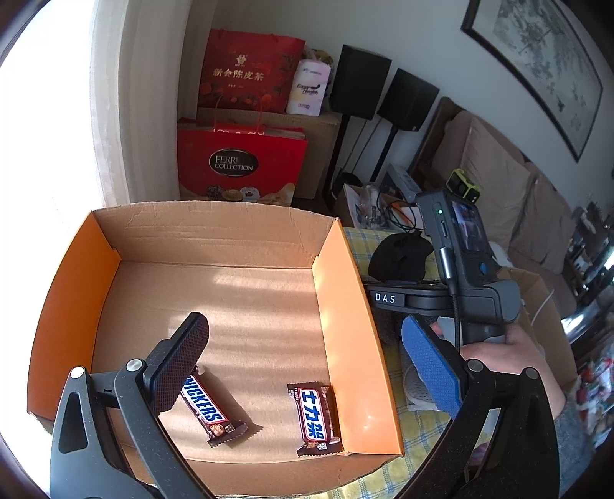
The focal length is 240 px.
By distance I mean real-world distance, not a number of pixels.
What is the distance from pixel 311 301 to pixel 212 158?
40.7 cm

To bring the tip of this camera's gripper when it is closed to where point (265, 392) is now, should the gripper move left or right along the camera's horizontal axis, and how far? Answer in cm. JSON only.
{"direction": "left", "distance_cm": 3.8}

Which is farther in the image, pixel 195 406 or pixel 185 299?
pixel 185 299

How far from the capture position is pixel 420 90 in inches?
24.42

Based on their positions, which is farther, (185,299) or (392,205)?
(392,205)

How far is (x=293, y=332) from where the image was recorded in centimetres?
25.1

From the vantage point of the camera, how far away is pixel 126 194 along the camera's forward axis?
0.236 m

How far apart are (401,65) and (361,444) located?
3.622 ft

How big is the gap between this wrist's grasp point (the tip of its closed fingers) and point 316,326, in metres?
0.143

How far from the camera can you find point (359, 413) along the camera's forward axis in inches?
6.18

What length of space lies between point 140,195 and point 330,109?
0.607 metres

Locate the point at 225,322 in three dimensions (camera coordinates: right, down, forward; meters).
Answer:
(-0.087, 0.083, 0.241)

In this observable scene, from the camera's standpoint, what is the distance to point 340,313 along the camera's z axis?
0.729 ft

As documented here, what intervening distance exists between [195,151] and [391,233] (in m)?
0.458

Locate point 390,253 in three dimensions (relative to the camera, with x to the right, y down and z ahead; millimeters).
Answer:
(133, 9, 355)

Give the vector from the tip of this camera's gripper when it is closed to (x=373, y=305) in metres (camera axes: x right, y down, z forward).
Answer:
(0.059, 0.015, 0.061)

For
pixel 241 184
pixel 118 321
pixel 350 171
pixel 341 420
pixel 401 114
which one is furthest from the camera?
pixel 350 171

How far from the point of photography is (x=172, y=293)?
24.8 centimetres

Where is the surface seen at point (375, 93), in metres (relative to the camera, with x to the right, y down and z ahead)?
(0.214, -0.463, 0.585)

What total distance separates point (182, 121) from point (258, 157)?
0.216 m

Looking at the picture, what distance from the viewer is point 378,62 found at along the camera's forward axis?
0.499 metres

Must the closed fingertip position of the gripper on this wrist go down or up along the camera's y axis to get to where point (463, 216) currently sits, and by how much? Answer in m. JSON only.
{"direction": "up", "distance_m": 0.059}

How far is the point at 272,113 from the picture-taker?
0.519 m

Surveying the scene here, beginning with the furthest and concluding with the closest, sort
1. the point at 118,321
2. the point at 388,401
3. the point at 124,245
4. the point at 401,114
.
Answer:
the point at 401,114, the point at 124,245, the point at 118,321, the point at 388,401

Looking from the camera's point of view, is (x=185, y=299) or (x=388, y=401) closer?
(x=388, y=401)

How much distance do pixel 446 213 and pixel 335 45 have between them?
80.9 cm

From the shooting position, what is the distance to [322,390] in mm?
199
